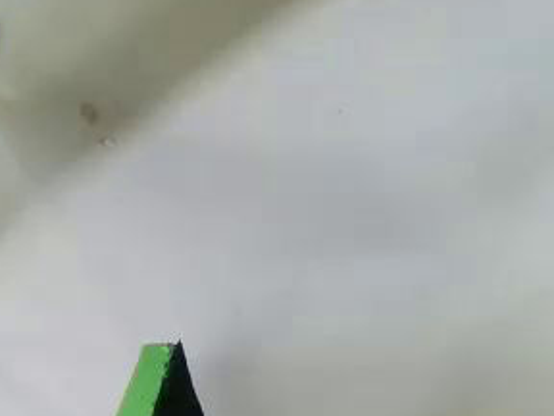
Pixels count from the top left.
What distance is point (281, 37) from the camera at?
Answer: Around 24.2cm.
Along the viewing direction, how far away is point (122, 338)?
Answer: 25.7cm.
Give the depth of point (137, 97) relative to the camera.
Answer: Depth: 25.7cm.
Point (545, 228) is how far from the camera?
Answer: 21.8cm from the camera.
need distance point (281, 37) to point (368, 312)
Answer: It's about 10.0cm.
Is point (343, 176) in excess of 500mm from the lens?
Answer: nope
